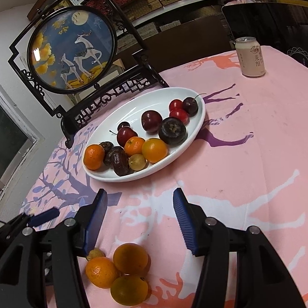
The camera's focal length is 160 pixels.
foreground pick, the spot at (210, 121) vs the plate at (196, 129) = The plate at (196, 129).
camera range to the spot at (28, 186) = 936 millimeters.
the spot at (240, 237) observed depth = 72 millimeters.
